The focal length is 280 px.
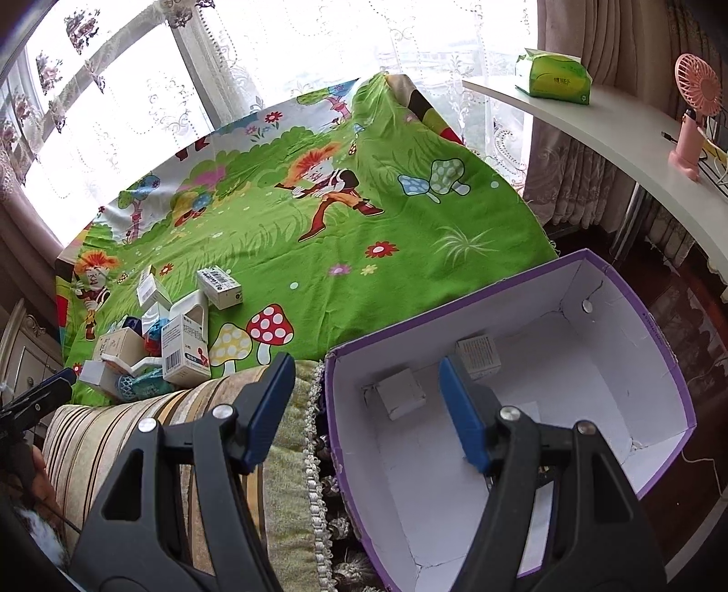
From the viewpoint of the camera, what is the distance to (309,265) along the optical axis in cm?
32.2

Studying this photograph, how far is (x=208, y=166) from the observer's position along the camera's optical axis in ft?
1.832

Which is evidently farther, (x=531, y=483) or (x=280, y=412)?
(x=280, y=412)

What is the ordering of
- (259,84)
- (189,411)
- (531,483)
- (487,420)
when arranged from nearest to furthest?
1. (531,483)
2. (487,420)
3. (189,411)
4. (259,84)

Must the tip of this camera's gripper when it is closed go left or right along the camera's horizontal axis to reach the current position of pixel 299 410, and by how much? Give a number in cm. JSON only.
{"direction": "left", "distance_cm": 5.2}

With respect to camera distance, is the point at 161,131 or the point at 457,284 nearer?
the point at 457,284

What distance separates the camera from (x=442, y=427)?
0.266 meters

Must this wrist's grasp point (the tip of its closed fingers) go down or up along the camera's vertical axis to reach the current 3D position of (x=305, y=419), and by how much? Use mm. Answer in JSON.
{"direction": "down", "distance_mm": 62}

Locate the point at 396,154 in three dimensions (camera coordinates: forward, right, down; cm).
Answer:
(39.1, 4.3, -19.5)

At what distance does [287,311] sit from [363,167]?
9.87 inches

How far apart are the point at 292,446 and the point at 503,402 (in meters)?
0.228

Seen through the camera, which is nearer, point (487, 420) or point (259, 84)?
point (487, 420)

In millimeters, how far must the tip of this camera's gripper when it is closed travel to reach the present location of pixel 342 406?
120

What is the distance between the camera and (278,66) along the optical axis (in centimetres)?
51.0

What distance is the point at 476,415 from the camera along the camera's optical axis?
75 mm

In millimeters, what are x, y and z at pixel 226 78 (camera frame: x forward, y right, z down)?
(493, -354, -513)

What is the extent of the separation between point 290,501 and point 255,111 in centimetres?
76.0

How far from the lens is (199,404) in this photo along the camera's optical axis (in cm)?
16.9

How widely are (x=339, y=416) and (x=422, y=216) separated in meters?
0.229

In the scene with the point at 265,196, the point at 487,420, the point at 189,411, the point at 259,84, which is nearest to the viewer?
the point at 487,420

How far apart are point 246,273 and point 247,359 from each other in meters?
0.129

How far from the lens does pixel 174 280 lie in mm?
387

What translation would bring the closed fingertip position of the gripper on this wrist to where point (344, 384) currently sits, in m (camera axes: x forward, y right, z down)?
(0.117, -0.023, 0.057)

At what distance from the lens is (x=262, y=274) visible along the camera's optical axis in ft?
1.102

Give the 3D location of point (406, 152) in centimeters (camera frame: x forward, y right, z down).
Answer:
(38.2, 5.7, -19.4)

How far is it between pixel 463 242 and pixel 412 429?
20.6 centimetres

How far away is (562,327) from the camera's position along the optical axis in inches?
11.81
